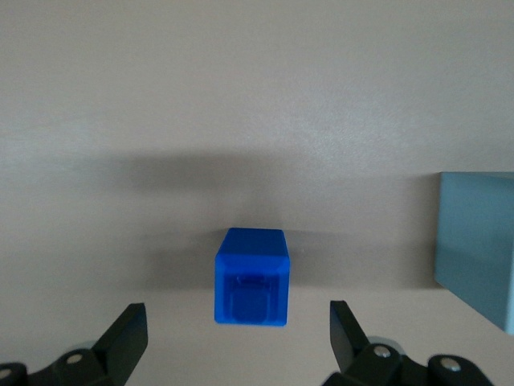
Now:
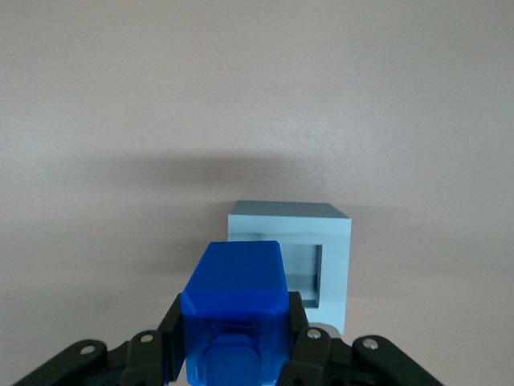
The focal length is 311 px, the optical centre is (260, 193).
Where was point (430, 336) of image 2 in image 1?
out of view
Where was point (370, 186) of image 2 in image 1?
out of view
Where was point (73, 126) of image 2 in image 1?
[238, 87]
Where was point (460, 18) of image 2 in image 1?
out of view
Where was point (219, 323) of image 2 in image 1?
moved
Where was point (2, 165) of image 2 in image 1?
[149, 139]
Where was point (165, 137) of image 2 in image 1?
[355, 98]
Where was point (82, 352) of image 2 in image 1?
on the gripper
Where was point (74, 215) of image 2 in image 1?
[237, 199]
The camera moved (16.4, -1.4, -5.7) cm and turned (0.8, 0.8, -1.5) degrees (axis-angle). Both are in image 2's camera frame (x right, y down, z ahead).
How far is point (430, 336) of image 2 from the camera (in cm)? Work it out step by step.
In image 1: out of view, so can't triangulate
Depth ≈ 31.3 cm
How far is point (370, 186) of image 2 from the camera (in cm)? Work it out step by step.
In image 1: out of view, so can't triangulate
Depth ≈ 30.1 cm
